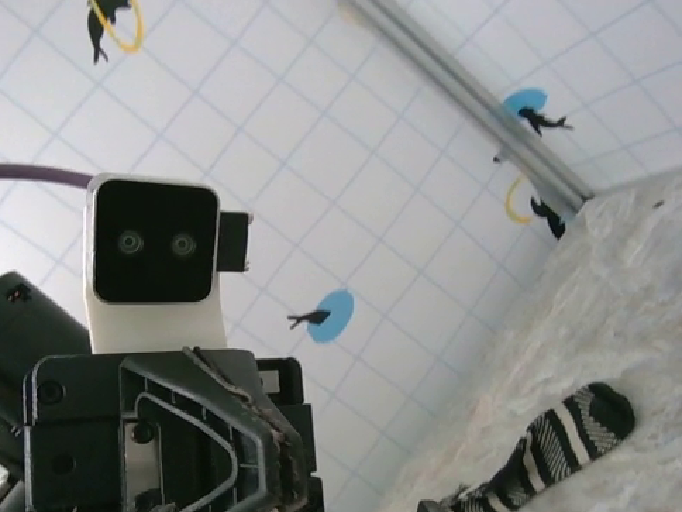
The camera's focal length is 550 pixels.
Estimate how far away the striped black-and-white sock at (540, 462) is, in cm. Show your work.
Real size: about 5.0 cm
Edge pixels: (523, 435), (554, 482)
Apparent size = sqrt((554 - 523)^2 + (482 - 435)^2) = 56 px
Distance = focal length * real size / apparent size = 550 * 5.0 / 56 = 49.1 cm
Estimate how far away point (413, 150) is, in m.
0.797
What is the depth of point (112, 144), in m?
0.709
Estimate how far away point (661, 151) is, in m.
0.680
